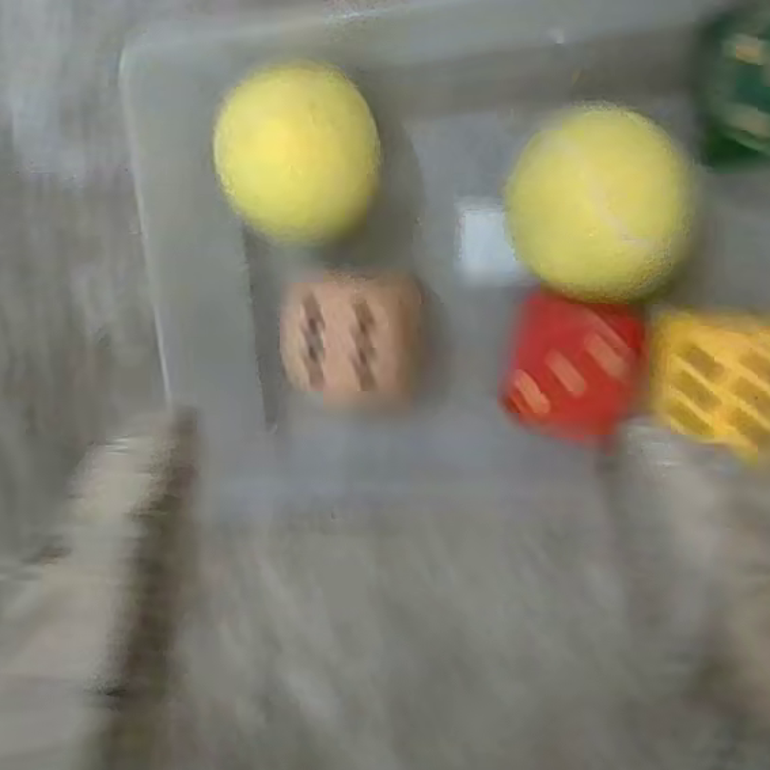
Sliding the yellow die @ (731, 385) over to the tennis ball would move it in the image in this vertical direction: up.
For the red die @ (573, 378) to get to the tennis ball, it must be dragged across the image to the left.
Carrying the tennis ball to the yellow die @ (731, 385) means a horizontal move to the right in the frame.
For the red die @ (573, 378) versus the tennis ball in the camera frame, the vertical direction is down.
